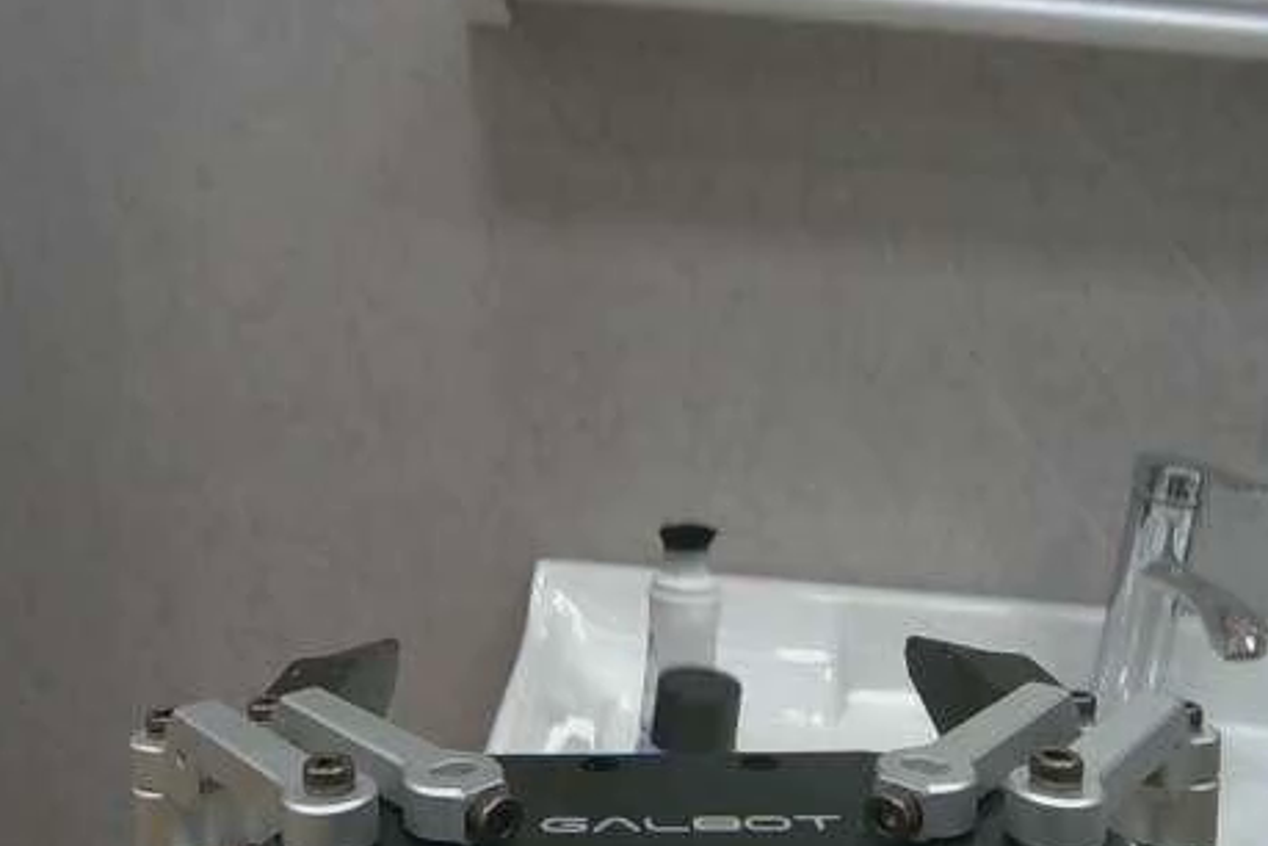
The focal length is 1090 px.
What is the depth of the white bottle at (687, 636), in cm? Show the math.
Real size ≈ 3.4 cm
Opposite edges: (651, 634), (717, 639)
Apparent size = √((717 - 651)² + (639 - 634)²) = 66 px
Distance from the camera = focal length · real size / apparent size = 1090 · 3.4 / 66 = 56.2 cm
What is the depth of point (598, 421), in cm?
75.8
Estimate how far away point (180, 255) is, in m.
0.75
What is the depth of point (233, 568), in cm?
78.3
